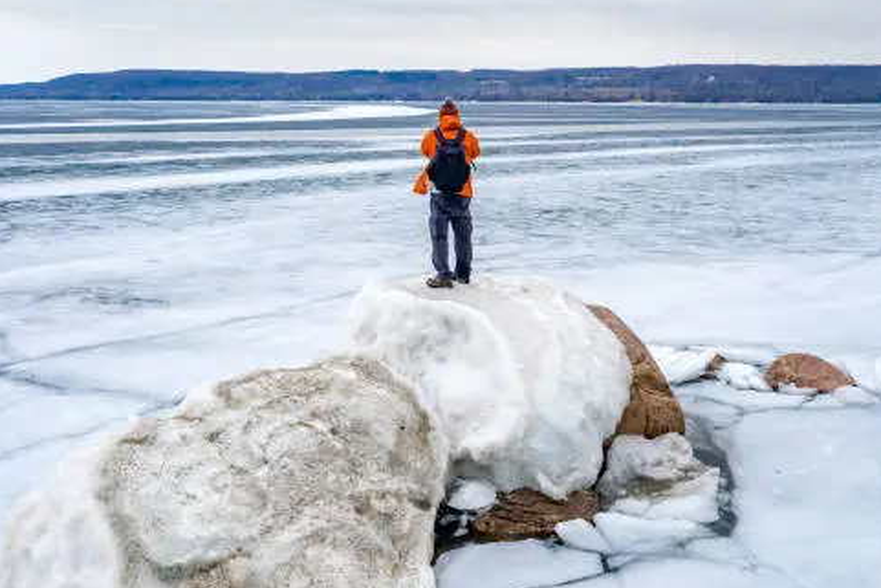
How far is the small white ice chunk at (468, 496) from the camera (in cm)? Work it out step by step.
Edges: (449, 494), (497, 498)
Real size ≈ 20.2 cm
Apparent size = sqrt((497 - 449)^2 + (498 - 494)^2) = 48 px
Focal length ≈ 980 px
Distance from the camera = focal length * real size / apparent size = 980 * 20.2 / 48 = 412.4 cm
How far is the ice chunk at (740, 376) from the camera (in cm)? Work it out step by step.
Edges: (716, 373), (771, 390)
Real size ≈ 34.8 cm
Apparent size = sqrt((771 - 716)^2 + (390 - 373)^2) = 58 px
Distance from the camera = focal length * real size / apparent size = 980 * 34.8 / 58 = 588.0 cm
